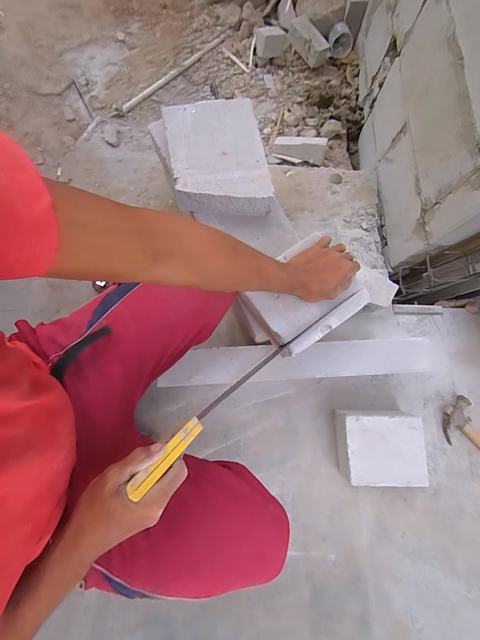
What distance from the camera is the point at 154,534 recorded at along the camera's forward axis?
1.337ft

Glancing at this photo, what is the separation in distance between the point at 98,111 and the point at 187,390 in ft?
3.227

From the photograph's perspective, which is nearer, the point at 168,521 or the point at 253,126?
the point at 168,521

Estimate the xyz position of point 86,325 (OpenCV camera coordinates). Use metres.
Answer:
(-0.250, 0.005, 0.410)

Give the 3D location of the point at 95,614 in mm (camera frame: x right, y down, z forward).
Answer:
(-323, 642, 621)

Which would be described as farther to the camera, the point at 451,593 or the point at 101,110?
the point at 101,110

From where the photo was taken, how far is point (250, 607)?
2.229 ft

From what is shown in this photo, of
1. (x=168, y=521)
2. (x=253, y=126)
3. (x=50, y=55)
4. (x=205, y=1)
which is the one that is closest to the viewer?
(x=168, y=521)

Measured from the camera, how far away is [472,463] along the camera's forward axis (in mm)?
768

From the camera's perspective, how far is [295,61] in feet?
3.360

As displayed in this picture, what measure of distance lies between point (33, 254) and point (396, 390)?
858 mm

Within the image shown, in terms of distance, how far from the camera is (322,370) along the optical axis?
0.579 meters

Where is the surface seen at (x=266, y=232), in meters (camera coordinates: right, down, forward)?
(0.057, -0.203, 0.574)

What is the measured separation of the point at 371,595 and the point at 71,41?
1893 mm

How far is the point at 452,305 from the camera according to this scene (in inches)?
33.54

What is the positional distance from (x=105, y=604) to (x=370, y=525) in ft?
2.139

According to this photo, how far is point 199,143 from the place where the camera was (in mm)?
501

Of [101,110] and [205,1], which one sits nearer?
[101,110]

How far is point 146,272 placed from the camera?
26.9 cm

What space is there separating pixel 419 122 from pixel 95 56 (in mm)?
1129

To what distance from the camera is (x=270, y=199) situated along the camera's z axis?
521mm

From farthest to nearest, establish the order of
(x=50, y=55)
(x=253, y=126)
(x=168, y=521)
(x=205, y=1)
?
1. (x=205, y=1)
2. (x=50, y=55)
3. (x=253, y=126)
4. (x=168, y=521)

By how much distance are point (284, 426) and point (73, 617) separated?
2.019 ft
